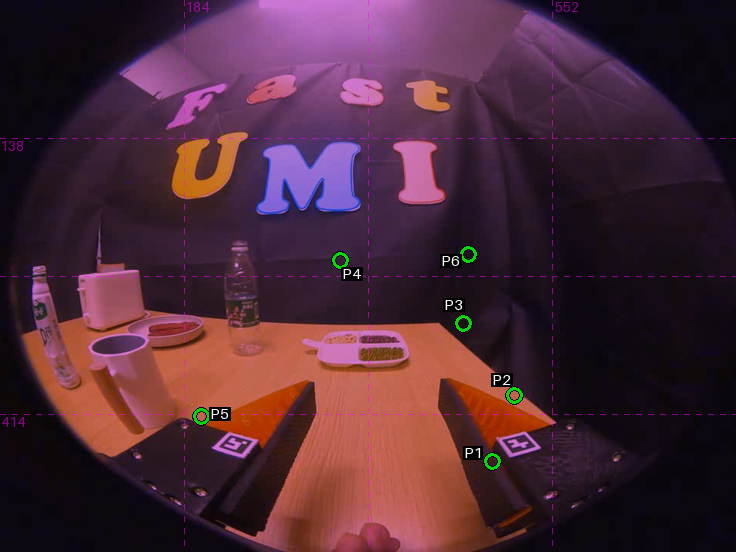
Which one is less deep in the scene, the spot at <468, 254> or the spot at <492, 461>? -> the spot at <492, 461>
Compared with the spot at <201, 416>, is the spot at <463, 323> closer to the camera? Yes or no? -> no
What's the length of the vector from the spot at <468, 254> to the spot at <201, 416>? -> 84 cm
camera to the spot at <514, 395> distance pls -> 26 cm
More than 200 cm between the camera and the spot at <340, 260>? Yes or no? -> no
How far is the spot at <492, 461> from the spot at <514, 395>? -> 27 cm
